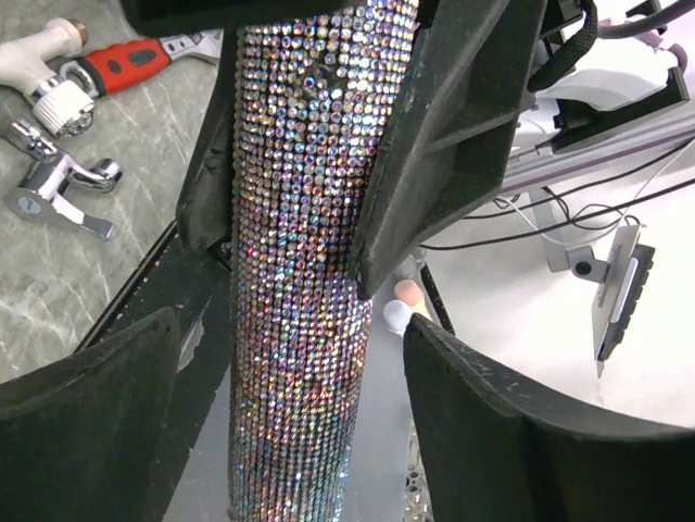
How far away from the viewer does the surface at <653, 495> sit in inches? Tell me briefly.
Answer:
Looks like 1.9 inches.
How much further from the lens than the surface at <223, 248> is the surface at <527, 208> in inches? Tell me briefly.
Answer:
Close to 12.2 inches.
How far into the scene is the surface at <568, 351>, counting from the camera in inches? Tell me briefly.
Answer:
Approximately 51.4 inches.
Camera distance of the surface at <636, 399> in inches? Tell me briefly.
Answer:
53.7 inches from the camera.
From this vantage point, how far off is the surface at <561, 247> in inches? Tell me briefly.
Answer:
It's 31.3 inches away.
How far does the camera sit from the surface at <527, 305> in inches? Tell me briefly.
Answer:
47.5 inches or so.
